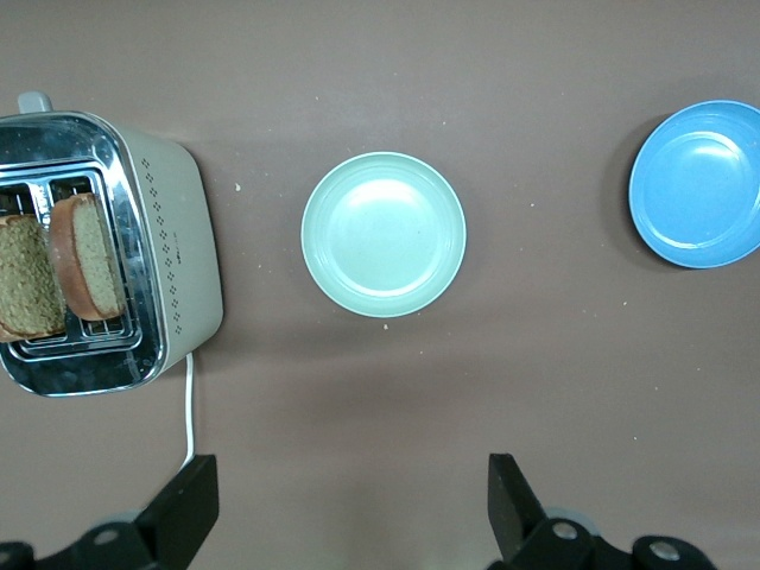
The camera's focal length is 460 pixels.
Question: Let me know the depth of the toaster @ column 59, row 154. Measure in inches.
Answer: Close to 15.0in.

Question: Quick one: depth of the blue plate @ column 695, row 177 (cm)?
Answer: Somewhere near 56.1cm.

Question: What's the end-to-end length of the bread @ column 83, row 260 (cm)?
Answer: It measures roughly 9.9cm.

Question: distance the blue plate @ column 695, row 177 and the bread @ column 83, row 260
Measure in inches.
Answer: About 26.0in, straight-line.

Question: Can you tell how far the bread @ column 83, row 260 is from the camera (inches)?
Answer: Depth: 14.2in.

